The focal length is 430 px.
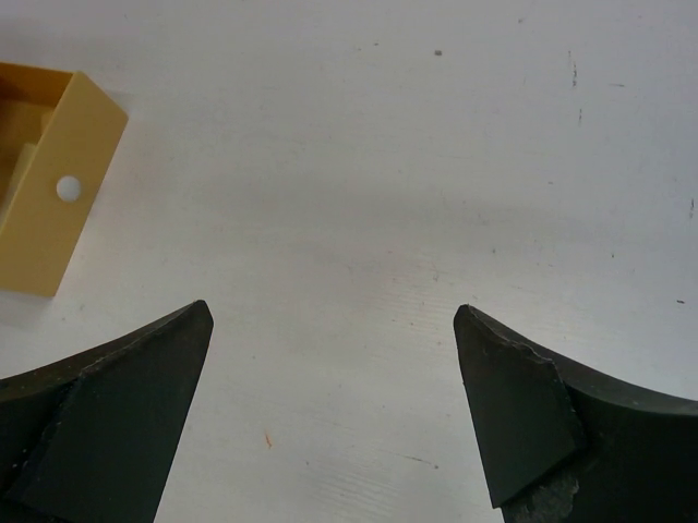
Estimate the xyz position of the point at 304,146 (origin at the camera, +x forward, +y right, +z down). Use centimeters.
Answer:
(36.4, -3.8, -10.4)

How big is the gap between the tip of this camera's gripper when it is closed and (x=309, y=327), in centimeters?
18.1

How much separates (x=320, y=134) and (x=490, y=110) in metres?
0.141

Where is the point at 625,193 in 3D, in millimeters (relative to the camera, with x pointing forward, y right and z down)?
(311, 203, -55)

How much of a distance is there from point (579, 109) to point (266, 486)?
371mm

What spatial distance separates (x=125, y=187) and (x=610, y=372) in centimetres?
41.7

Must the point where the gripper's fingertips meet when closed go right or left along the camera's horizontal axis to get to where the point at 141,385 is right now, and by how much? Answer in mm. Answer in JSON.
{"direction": "left", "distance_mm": 44}

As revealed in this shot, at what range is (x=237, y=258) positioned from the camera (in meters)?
0.350

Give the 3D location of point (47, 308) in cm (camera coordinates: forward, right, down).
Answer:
(36.8, -26.3, 3.6)

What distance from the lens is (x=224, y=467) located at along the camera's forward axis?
0.312m

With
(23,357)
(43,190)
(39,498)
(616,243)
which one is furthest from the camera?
(23,357)

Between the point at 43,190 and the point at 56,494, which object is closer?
the point at 56,494

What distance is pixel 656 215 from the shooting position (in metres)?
0.304

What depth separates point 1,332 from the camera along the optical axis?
37.0 cm

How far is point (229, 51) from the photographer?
402 mm

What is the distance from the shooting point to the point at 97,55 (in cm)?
42.9

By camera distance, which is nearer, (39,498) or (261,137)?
(39,498)

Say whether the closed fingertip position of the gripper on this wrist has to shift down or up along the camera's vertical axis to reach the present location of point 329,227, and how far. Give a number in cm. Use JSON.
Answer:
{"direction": "up", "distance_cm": 4.9}

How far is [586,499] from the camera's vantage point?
0.071 meters

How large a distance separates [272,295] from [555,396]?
277mm

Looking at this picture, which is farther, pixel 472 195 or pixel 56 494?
pixel 472 195

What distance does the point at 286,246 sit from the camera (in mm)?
345

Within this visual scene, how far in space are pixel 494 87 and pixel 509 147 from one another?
0.183 feet

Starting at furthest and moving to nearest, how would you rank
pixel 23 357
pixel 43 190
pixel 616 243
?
pixel 23 357 > pixel 43 190 > pixel 616 243

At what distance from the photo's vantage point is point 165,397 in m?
0.116

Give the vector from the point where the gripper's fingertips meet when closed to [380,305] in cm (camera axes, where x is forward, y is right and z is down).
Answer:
(17.2, 2.9, 1.2)

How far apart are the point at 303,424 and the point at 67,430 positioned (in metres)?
0.249
